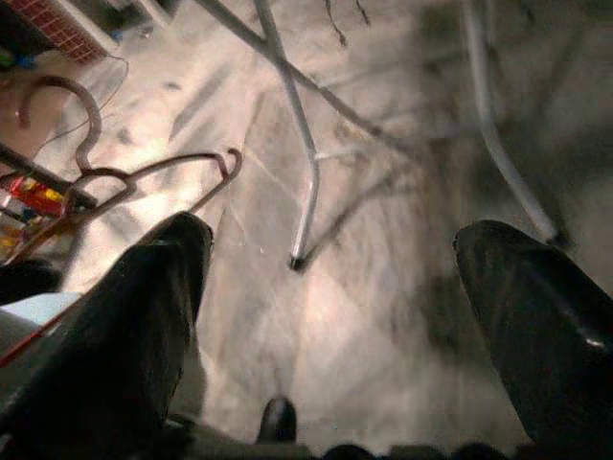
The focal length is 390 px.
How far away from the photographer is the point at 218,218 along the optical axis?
3.411 feet

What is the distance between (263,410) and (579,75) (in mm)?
944

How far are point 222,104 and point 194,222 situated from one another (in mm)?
1244

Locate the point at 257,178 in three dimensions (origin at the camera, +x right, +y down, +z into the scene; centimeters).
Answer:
(-13.3, -12.5, 103.6)

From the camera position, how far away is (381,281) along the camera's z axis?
0.763 metres

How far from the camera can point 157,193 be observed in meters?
1.214

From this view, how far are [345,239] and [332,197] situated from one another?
0.372 feet

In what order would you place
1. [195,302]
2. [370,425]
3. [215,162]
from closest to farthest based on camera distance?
[195,302] < [370,425] < [215,162]

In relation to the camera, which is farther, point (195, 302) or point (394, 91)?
point (394, 91)

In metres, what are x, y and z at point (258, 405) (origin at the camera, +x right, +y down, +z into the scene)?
(-0.097, 0.357, 0.763)

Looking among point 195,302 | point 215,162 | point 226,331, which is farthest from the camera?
point 215,162

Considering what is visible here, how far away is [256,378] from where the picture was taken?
2.598 ft

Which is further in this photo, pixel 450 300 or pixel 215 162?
pixel 215 162

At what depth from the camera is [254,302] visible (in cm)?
87.3

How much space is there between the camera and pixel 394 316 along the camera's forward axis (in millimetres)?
723

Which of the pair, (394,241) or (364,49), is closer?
(394,241)

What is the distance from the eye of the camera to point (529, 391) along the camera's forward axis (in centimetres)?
7.4

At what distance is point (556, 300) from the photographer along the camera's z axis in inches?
2.62

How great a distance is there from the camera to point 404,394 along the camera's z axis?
659mm

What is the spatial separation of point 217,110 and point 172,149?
19.7 cm

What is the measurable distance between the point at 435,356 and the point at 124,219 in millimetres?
1020

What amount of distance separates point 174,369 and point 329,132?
3.109ft

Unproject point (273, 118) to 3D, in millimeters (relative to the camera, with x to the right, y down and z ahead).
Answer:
(-96, -307, 1108)
